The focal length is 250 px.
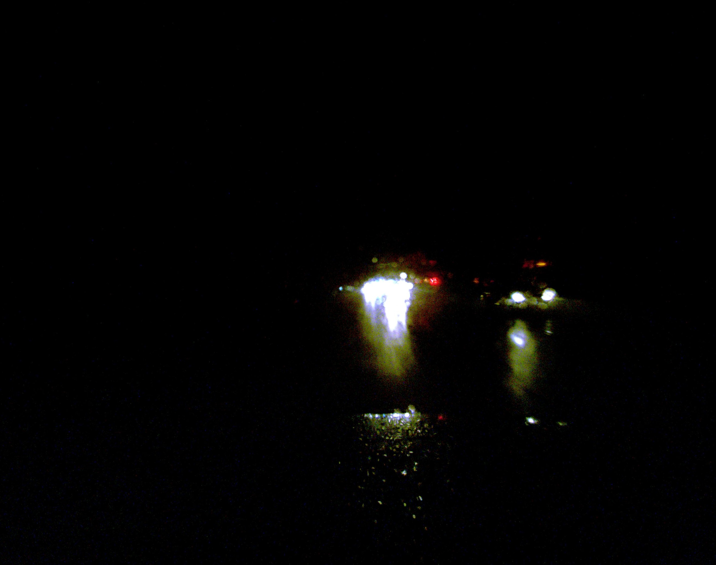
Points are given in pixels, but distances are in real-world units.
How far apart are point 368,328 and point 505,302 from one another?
7.66 meters

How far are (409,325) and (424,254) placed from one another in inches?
1969

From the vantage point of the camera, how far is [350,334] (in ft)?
27.8

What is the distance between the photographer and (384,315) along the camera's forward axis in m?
12.6

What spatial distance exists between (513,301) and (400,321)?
615 cm

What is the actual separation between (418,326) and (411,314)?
3.49 metres

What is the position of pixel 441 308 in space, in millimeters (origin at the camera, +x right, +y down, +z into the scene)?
(5013, 1404, 15304)

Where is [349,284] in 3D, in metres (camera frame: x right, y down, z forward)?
(-2.99, -0.38, 78.16)

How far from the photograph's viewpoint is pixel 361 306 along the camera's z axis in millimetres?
18447

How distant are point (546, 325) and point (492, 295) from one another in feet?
13.0

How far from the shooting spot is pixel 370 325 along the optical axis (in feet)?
31.6

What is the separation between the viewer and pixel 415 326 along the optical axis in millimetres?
9171

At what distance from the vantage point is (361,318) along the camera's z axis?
39.1 feet

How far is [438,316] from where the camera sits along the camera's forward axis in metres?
11.7

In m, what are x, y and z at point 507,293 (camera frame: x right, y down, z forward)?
(7.38, 0.38, 12.57)

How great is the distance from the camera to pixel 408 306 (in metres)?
16.7

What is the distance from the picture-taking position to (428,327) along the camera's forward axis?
905 centimetres
